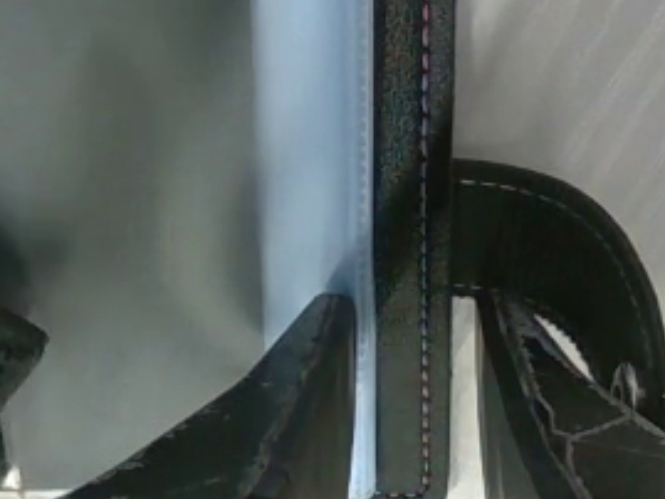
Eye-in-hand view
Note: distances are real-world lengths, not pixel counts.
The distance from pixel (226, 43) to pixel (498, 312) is 1.9 inches.
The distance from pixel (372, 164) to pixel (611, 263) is 1.4 inches.
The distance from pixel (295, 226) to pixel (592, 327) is 1.7 inches.
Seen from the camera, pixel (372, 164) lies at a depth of 5.6 inches.
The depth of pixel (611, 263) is 5.7 inches.
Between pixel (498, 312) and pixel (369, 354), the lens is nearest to pixel (498, 312).
